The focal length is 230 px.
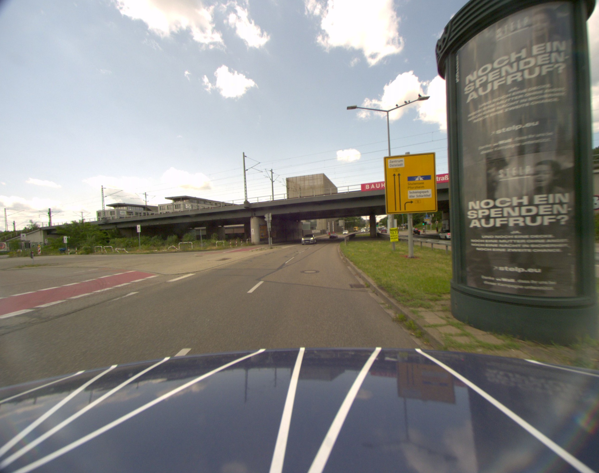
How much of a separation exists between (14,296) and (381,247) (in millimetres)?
22160

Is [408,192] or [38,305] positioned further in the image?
[408,192]

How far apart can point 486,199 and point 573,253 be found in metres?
1.02

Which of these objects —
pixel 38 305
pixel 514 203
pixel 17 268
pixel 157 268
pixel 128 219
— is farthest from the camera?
pixel 128 219

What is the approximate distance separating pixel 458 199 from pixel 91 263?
2399 cm

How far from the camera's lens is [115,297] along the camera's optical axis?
6.54 meters

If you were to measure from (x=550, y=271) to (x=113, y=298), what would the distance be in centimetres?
920

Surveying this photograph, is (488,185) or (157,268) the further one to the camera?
(157,268)

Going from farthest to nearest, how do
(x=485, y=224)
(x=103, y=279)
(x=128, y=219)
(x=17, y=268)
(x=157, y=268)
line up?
(x=128, y=219) → (x=17, y=268) → (x=157, y=268) → (x=103, y=279) → (x=485, y=224)

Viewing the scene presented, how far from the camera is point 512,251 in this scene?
8.89ft

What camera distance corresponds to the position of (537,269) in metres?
2.60

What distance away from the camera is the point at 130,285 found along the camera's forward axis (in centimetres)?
824

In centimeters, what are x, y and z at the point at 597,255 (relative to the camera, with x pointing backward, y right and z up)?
(-249, 336, -21)

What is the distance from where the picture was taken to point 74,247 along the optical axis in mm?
38947

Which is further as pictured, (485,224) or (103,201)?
(103,201)

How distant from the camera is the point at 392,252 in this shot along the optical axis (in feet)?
47.8

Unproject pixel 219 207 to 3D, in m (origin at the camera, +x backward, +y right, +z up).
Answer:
(-41.39, -14.56, 5.38)

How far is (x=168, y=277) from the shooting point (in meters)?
9.42

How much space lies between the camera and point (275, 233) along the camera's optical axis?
1775 inches

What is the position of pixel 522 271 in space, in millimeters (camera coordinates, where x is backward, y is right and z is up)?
(-2650, 2655, -418)

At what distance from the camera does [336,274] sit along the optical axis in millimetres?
9011

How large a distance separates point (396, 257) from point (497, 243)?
1075 centimetres

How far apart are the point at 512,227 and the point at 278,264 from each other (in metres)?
10.5
